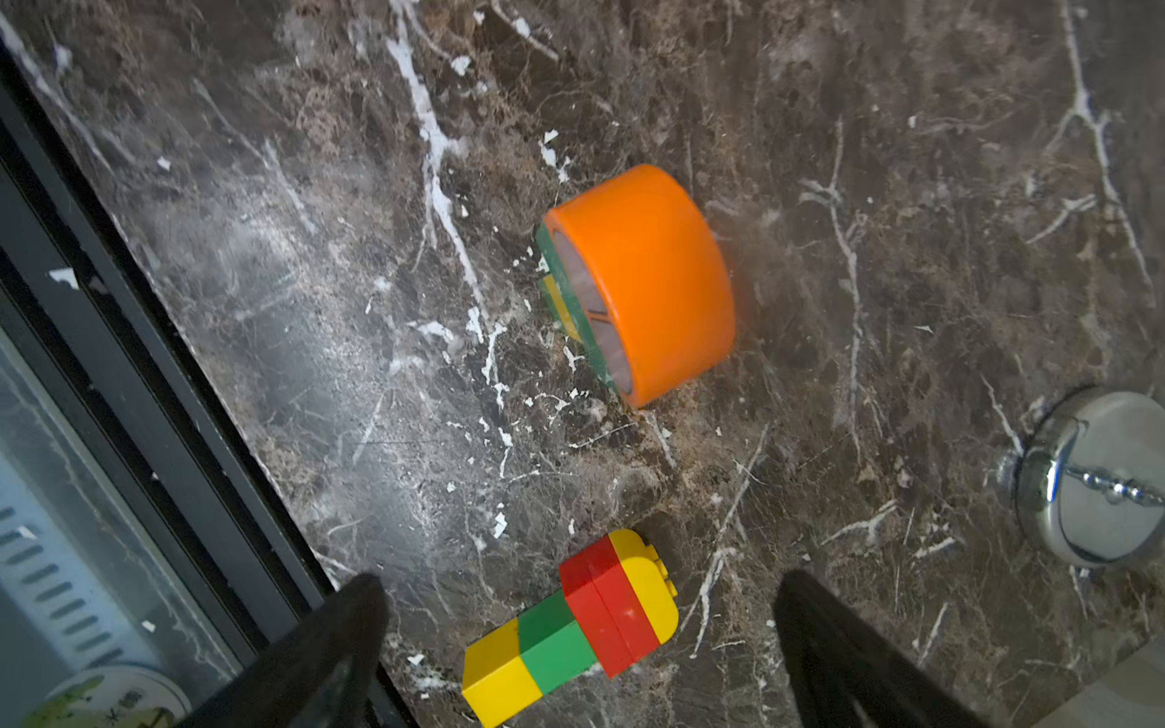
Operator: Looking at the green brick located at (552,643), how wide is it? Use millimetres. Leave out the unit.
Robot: 38
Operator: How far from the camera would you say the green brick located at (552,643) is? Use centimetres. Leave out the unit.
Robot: 24.6
